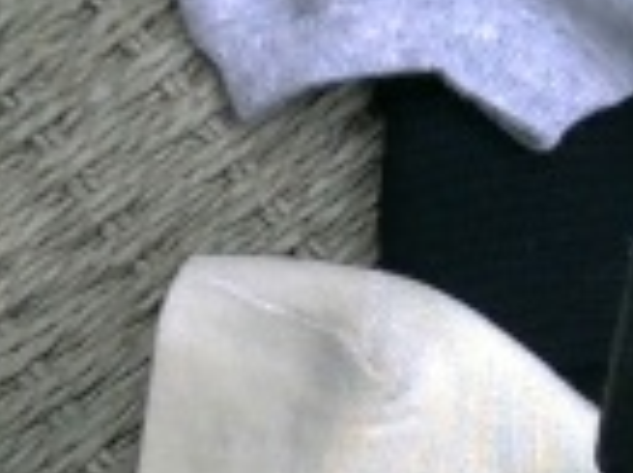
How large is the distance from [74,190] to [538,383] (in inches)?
3.45

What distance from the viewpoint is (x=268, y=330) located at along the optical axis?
0.178 metres

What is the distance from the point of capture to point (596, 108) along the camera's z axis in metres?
0.190

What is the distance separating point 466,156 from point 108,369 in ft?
0.241

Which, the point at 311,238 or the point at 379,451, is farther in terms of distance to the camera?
the point at 311,238

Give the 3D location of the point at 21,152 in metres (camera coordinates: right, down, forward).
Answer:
(-0.055, -0.016, 0.192)

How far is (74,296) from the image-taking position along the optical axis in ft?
0.617

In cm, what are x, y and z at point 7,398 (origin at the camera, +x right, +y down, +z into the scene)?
(-5.6, 2.9, 18.3)

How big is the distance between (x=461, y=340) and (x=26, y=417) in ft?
0.252

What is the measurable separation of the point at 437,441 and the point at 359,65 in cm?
6.4

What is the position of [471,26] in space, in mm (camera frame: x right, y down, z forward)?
(25, -35, 185)

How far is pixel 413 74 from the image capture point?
0.194 metres

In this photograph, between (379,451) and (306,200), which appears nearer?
(379,451)

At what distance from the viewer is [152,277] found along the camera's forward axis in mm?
192

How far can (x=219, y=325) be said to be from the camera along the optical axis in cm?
18.0

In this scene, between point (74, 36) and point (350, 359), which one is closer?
point (350, 359)

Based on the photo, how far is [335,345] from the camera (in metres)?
0.175

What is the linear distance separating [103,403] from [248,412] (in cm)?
2.9

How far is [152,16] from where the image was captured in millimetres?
201

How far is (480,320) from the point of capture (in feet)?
0.585
